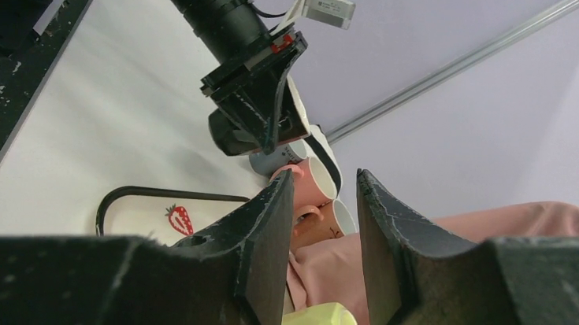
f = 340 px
How far is the fingertip position from the mug at x=314, y=191?
Options: 0.041 m | 0.088 m | 0.400 m | 0.188 m
-> 0.400 m
